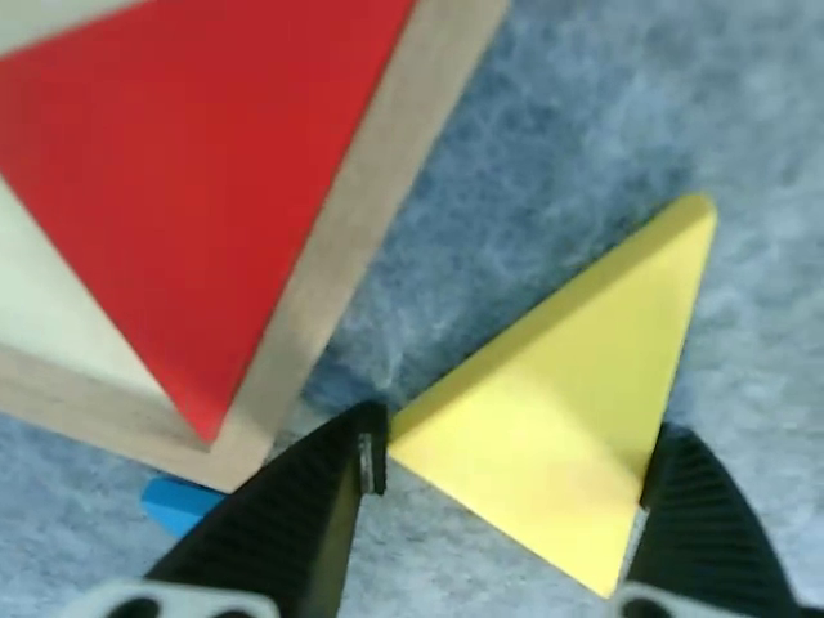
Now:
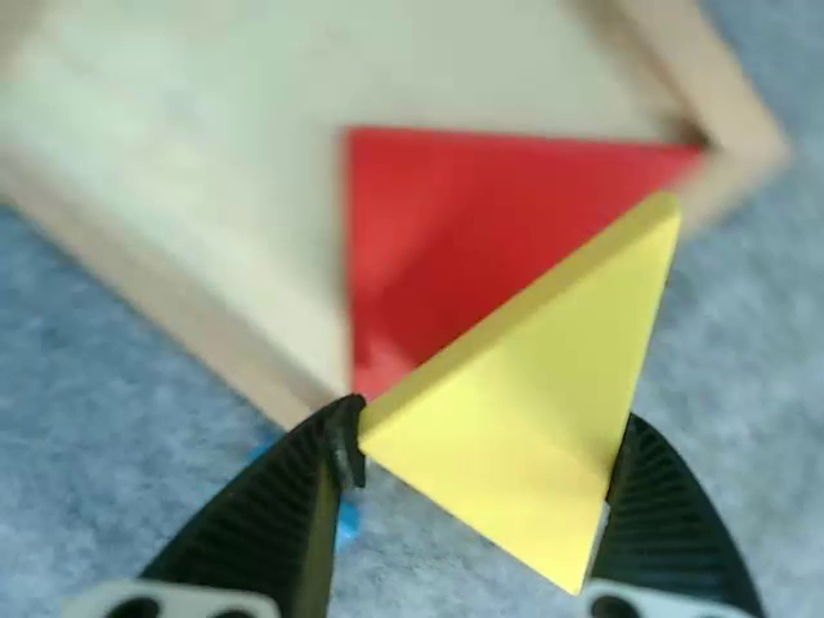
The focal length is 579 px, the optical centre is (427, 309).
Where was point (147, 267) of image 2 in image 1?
out of view
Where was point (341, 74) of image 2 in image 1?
out of view
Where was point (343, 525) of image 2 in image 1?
hidden
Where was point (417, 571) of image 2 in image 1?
[398, 562]
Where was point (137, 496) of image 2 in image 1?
[82, 546]
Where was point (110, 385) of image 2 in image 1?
out of view
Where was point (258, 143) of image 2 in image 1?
out of view
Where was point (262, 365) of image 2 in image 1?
[72, 405]
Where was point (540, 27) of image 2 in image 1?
out of view
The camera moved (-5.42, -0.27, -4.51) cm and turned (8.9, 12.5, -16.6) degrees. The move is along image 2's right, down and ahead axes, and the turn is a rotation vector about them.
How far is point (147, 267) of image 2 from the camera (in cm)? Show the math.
In image 1: out of view, so can't triangulate
Depth by eye ~ 12.6 cm
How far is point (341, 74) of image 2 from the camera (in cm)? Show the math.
In image 1: out of view, so can't triangulate
Depth by eye ~ 11.1 cm
